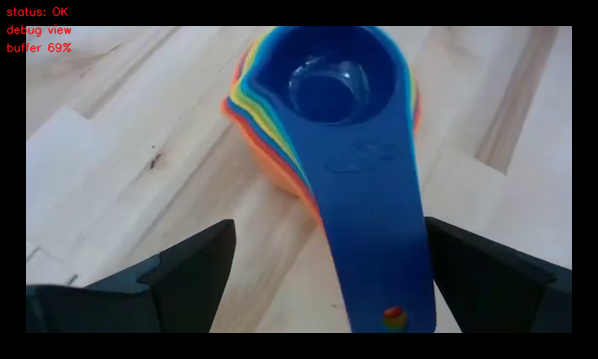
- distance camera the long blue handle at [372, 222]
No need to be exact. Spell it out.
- Nine centimetres
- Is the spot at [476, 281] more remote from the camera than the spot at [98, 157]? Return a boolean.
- False
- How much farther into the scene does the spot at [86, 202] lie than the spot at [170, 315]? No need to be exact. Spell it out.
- Eight centimetres
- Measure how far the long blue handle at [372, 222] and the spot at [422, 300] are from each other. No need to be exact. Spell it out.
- Three centimetres
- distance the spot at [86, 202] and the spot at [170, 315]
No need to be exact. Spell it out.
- Twelve centimetres
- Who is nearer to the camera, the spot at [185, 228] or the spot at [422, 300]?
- The spot at [422, 300]
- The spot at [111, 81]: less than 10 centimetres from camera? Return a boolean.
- False
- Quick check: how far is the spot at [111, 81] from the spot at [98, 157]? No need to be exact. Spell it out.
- Five centimetres
